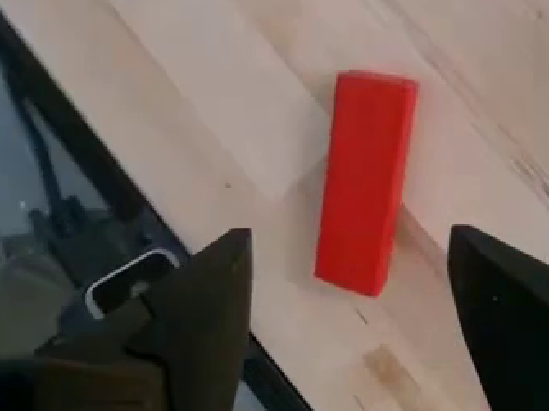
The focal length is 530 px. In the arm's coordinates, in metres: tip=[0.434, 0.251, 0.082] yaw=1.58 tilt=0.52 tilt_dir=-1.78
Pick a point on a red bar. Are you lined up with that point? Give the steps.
Red bar: pixel (366, 182)
Going straight down, the gripper lands at: (454, 162)
Gap right in the picture ~ -0.025 m
Gap up in the picture ~ -0.007 m
Picture right, in the arm's axes = (cos(yaw), sin(yaw)) = (cos(1.58), sin(1.58)) = (-0.009, 1.000)
Picture up, in the arm's axes = (-sin(yaw), cos(yaw)) = (-1.000, -0.009)
Move = gap right * picture right + gap up * picture up = -0.025 * (-0.009, 1.000) + (-0.007) * (-1.000, -0.009) = (0.007, -0.025) m
New position = tip + move = (0.434, 0.251) + (0.007, -0.025) = (0.441, 0.226) m
Distance to move = sqrt(0.007**2 + (-0.025)**2) = 0.026 m
Lined up (within 0.02 m)? 0.026 >= 0.02, so no
